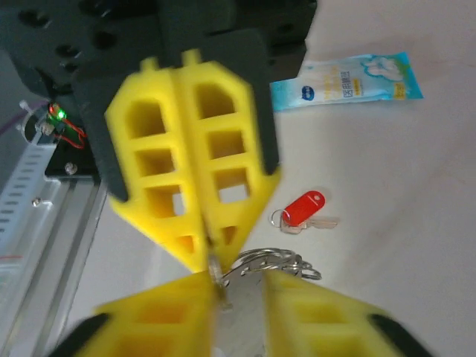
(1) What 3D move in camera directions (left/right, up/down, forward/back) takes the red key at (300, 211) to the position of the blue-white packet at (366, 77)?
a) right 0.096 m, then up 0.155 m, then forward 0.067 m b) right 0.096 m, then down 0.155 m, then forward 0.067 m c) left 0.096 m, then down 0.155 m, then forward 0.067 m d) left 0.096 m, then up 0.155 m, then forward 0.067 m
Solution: a
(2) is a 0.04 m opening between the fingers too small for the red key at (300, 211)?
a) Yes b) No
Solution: b
